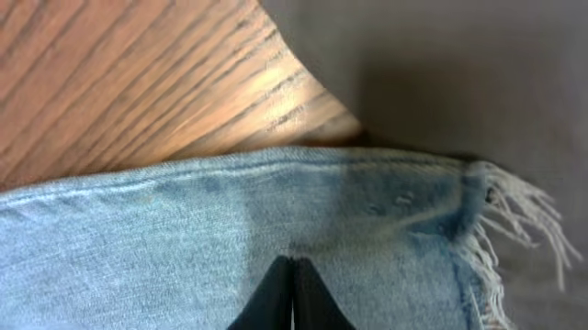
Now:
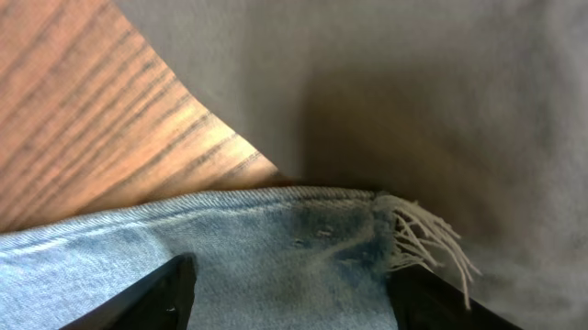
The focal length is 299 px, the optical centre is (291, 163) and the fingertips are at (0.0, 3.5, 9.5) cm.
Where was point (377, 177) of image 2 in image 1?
[468, 147]
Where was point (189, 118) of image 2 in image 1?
[276, 79]
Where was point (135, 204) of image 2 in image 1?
[222, 154]
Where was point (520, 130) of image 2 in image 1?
out of view
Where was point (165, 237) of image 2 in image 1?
[244, 190]
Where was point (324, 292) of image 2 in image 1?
[389, 258]
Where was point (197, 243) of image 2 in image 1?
[272, 198]
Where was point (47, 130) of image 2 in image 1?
[142, 83]
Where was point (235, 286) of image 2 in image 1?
[302, 244]
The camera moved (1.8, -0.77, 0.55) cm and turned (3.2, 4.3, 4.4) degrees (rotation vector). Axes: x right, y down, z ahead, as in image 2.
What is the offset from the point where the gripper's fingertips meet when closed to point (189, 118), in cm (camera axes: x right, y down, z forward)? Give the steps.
Same point in image 1: (276, 79)
Lens distortion: small
Without the rotation = (276, 79) rotated by (-3.2, -4.3, -4.4) degrees = (248, 98)
Shift in x = 248 - 189 = 59 px
Pixels from centre = 248 - 291 = -43 px
Depth = (focal length * move right - pixels from centre * move ahead) / shift = (299 * 1.8 - (-43) * 0.55) / 59 = (538.2 - (-23.65)) / 59 = 561.85 / 59 = 9.5 cm
Right of the camera = (x - centre x) * depth / focal length = (189 - 291) * 9.5 / 299 = -3.2 cm
Down from the camera = (y - centre y) * depth / focal length = (118 - 163) * 9.5 / 299 = -1.4 cm
From the fingertips = (right, down, depth) - fingertips = (-3.2, -1.4, 9.5) - (0.0, 3.5, 9.5) = (-3.2, -4.9, 0.0) cm
Between the fingers? no
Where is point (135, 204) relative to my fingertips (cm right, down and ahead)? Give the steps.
Same point in image 1: (222, 154)
Lens distortion: small
Without the rotation = (222, 154) rotated by (-3.2, -4.3, -4.4) degrees = (198, 177)
Shift in x = 198 - 135 = 63 px
Pixels from centre = 198 - 291 = -93 px
Depth = (focal length * move right - pixels from centre * move ahead) / shift = (299 * 1.8 - (-93) * 0.55) / 63 = (538.2 - (-51.15)) / 63 = 589.35 / 63 = 9.4 cm
Right of the camera = (x - centre x) * depth / focal length = (135 - 291) * 9.4 / 299 = -4.9 cm
Down from the camera = (y - centre y) * depth / focal length = (204 - 163) * 9.4 / 299 = 1.3 cm
From the fingertips = (right, down, depth) - fingertips = (-4.9, 1.3, 9.4) - (0.0, 3.5, 9.5) = (-4.9, -2.2, -0.1) cm
Between the fingers? no
